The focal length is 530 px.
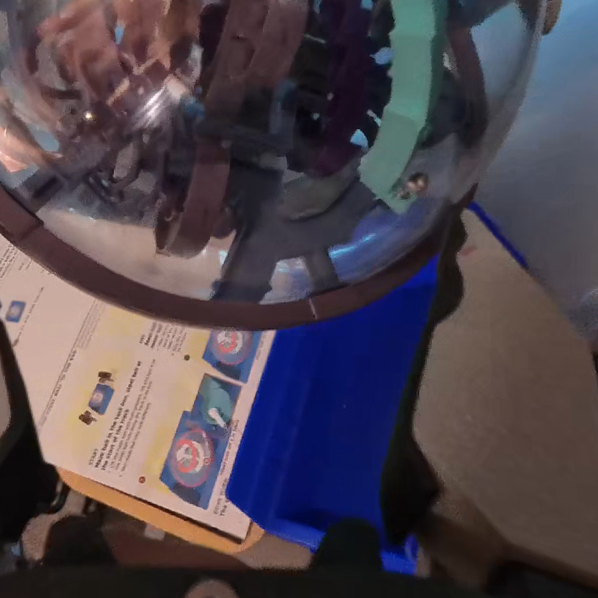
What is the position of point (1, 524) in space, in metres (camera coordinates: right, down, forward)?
(-0.039, 0.029, 0.067)

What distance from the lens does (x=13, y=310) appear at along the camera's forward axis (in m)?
0.595

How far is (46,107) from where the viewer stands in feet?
0.313

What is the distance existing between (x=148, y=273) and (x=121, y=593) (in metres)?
0.069

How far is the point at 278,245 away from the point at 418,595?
0.234 feet

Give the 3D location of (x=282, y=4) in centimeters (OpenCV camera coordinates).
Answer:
(-0.4, -5.5, 9.5)

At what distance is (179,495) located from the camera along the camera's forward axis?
0.542 metres

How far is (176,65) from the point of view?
95 millimetres

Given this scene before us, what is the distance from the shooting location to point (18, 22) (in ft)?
0.297

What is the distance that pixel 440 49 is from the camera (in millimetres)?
106

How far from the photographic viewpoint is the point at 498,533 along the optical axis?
0.222ft

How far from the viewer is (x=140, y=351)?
57.9 cm

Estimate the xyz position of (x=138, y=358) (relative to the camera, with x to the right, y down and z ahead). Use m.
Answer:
(-0.182, 0.063, 0.576)

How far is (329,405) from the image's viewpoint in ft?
1.939
